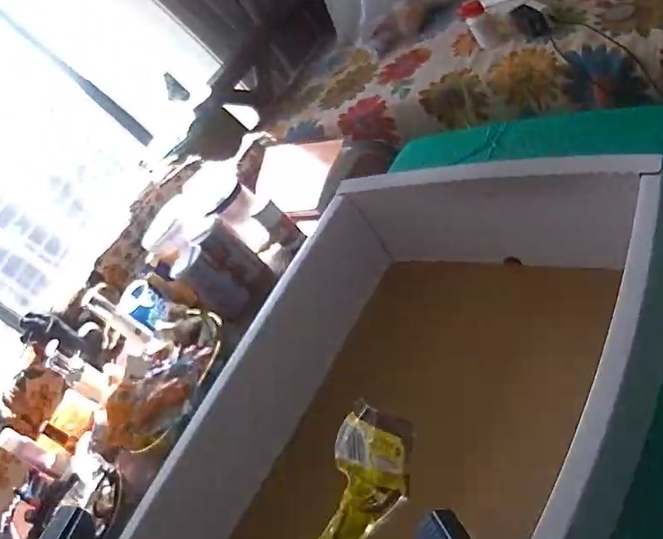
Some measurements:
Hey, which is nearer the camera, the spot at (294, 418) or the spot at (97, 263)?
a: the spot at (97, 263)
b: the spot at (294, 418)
b
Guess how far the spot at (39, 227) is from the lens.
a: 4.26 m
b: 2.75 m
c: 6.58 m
b
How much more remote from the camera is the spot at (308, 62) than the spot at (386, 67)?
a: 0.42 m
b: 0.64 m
a
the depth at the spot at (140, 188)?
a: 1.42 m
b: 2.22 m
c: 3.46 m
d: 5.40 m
a
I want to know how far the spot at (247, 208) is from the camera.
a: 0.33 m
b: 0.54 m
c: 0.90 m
c
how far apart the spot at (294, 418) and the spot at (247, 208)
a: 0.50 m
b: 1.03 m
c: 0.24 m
a
